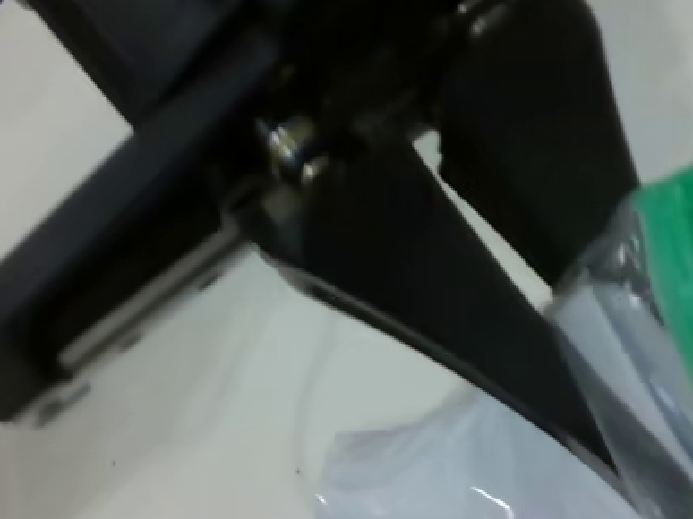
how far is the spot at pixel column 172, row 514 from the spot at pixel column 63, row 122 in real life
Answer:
0.253 m
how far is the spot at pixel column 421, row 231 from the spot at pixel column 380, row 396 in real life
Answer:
0.179 m
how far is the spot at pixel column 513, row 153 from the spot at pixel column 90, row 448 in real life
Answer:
0.297 m
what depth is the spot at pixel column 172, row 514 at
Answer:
0.366 m
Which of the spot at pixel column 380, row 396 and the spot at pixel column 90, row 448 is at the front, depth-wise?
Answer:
the spot at pixel column 380, row 396
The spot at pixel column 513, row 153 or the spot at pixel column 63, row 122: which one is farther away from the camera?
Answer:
the spot at pixel column 63, row 122
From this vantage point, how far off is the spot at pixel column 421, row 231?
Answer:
0.151 m
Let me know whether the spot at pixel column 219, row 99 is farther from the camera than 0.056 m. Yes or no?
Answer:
yes
